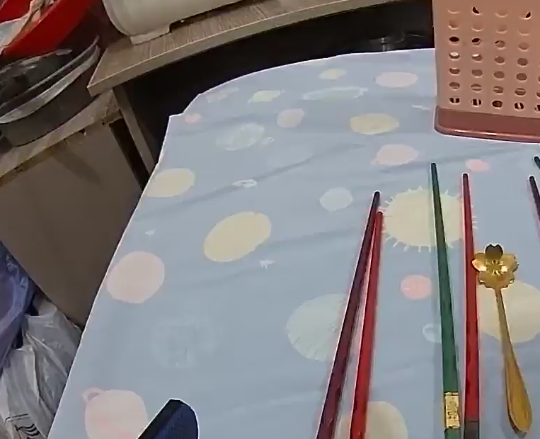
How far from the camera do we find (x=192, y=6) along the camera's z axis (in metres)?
0.685

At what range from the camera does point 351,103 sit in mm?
449

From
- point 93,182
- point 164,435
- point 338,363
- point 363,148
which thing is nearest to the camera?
point 164,435

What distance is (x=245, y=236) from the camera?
32.3 cm

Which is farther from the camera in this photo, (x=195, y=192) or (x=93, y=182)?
(x=93, y=182)

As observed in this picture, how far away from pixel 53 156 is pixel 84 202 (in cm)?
11.0

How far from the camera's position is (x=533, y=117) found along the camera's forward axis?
1.054ft

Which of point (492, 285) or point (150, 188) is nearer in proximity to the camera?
point (492, 285)

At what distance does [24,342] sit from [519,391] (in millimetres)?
969

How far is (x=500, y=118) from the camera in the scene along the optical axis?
339 mm

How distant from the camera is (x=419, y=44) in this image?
82.7 centimetres

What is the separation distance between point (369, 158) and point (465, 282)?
156 millimetres

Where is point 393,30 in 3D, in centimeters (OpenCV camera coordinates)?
(23.1, -39.1, 80.6)

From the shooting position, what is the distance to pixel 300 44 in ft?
2.393

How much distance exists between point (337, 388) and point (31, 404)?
856 millimetres

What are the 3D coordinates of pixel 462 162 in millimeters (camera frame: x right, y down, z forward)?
(153, -49, 327)

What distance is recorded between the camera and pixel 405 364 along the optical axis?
21.0 centimetres

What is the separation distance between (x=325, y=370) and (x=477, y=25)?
28.5 centimetres

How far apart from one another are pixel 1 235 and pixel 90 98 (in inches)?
12.44

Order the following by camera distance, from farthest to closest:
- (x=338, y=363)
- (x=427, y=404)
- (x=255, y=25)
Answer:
(x=255, y=25), (x=338, y=363), (x=427, y=404)

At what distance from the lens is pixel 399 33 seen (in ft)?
2.667

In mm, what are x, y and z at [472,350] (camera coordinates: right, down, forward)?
(103, 68, 200)

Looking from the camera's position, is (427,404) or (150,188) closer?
(427,404)
